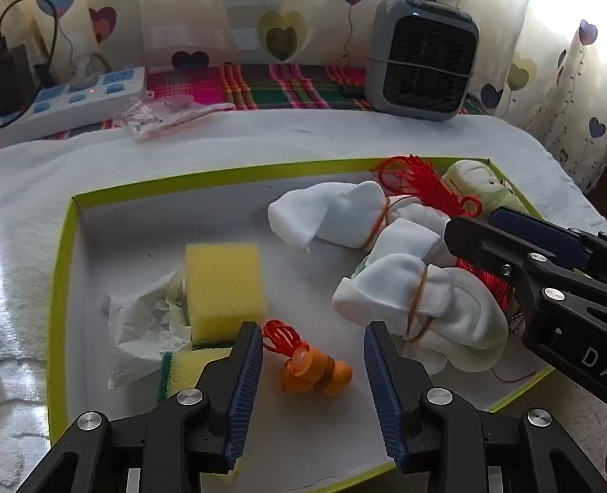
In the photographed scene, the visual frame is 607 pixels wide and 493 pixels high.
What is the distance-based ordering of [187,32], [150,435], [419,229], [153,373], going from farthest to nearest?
[187,32]
[419,229]
[153,373]
[150,435]

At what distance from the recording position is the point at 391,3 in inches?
10.21

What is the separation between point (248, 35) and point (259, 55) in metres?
0.033

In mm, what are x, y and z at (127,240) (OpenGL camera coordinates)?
(-96, 3, -169)

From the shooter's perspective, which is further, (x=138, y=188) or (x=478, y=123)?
(x=478, y=123)

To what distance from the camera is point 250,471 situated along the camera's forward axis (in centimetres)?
10.9

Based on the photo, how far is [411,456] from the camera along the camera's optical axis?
6.3cm

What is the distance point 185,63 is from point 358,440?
16.48 inches

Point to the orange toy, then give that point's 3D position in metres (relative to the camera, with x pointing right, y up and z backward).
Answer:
(312, 368), at (0.003, -0.045, -0.120)

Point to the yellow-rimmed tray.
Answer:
(64, 258)

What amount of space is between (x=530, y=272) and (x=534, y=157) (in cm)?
30.9

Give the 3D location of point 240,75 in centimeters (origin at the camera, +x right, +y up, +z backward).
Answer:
(-7.7, 20.5, -36.8)

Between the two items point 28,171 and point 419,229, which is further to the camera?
point 28,171

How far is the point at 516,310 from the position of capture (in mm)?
154

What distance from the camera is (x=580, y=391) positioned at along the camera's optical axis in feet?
0.477

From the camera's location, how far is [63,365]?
0.332ft

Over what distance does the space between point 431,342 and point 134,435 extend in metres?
0.116

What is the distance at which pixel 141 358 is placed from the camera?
11.2cm

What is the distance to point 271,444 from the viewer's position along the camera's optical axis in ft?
0.386
